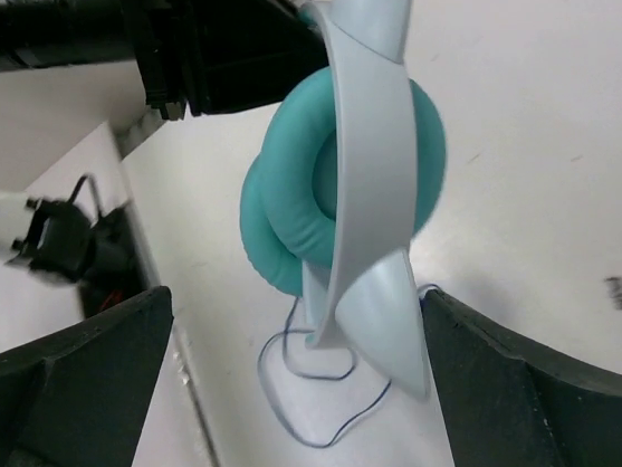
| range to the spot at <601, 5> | 441 millimetres |
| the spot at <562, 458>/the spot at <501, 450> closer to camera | The spot at <562, 458> |
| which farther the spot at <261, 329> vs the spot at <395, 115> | The spot at <261, 329> |
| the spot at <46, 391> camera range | 80 millimetres |
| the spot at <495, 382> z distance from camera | 90 millimetres |
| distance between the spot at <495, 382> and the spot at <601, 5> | 507 millimetres |
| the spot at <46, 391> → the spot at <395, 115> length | 135 millimetres |
